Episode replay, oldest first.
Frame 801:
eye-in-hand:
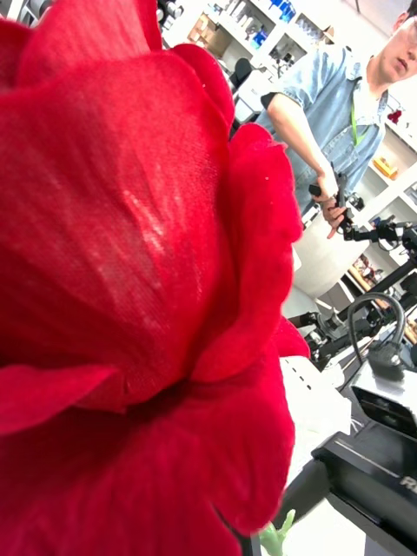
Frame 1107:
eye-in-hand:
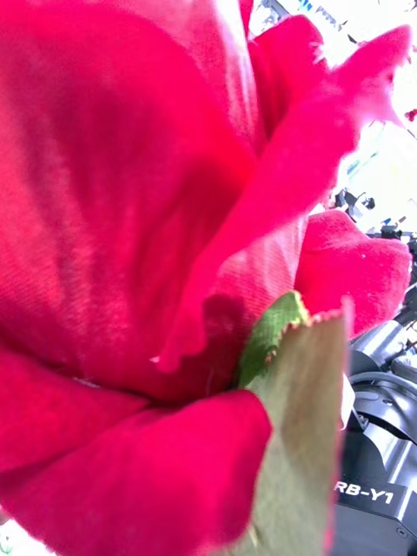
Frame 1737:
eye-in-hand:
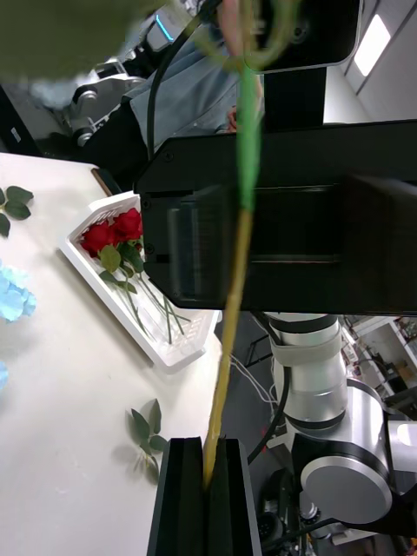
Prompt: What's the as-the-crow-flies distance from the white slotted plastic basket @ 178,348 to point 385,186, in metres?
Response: 0.68 m

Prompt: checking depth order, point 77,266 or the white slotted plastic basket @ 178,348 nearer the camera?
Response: Point 77,266

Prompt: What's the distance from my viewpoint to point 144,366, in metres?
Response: 0.70 m

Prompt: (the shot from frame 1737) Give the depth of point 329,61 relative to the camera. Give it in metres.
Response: 0.13 m

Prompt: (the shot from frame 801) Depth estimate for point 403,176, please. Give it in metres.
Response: 4.43 m

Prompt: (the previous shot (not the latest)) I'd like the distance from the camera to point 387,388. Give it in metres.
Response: 0.23 m

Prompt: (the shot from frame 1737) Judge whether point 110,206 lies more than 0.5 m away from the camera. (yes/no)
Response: Yes

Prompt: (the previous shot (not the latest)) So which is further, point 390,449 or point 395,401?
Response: Point 395,401

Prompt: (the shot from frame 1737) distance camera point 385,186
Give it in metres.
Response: 0.11 m

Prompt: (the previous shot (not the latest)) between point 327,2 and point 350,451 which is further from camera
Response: Point 327,2

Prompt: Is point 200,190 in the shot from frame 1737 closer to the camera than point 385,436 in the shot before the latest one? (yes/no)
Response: Yes

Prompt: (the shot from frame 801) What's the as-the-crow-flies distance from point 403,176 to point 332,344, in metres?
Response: 4.33 m

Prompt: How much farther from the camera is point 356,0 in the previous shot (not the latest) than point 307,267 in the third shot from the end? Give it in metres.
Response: 2.04 m

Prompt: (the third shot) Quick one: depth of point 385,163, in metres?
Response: 0.11 m

